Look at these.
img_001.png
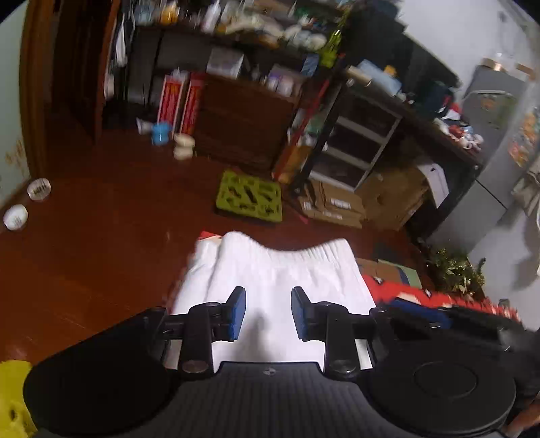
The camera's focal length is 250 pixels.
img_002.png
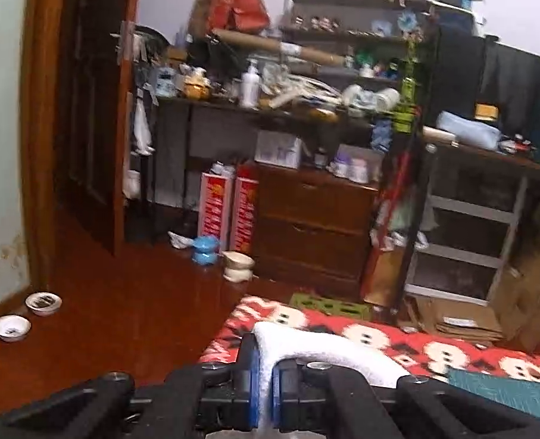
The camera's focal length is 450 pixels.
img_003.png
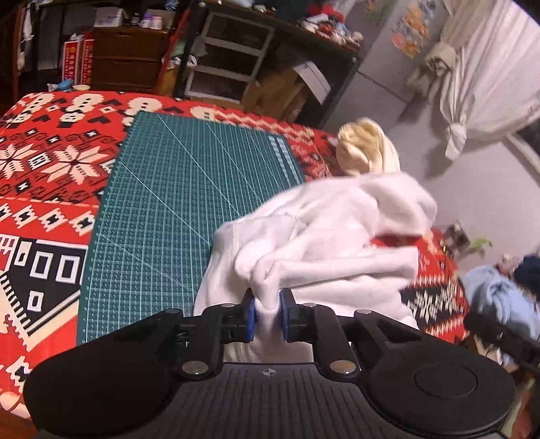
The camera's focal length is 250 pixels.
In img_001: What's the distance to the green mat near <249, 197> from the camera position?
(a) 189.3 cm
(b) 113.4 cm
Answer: (b)
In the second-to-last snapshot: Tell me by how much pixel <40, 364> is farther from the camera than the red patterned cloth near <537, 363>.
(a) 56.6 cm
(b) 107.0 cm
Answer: (a)
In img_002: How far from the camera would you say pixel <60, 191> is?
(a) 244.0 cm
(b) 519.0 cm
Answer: (a)
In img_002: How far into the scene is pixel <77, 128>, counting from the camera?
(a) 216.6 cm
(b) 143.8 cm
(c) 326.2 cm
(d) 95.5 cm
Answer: (a)
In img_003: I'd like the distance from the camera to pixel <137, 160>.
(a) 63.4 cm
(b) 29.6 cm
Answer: (b)
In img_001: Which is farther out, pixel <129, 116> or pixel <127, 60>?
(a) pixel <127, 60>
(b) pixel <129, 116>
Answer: (b)
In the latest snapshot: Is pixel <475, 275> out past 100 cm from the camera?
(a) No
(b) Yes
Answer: (a)
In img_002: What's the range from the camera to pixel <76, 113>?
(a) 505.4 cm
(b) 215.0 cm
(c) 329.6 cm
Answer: (b)
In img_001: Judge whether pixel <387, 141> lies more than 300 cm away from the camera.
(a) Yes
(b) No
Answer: (b)
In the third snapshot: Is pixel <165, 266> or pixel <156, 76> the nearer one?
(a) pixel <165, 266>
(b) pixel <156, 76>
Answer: (a)
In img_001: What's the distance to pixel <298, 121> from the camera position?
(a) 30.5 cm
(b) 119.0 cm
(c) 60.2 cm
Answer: (b)
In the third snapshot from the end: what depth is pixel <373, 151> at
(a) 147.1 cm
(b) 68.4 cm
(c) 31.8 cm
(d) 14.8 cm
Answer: (a)
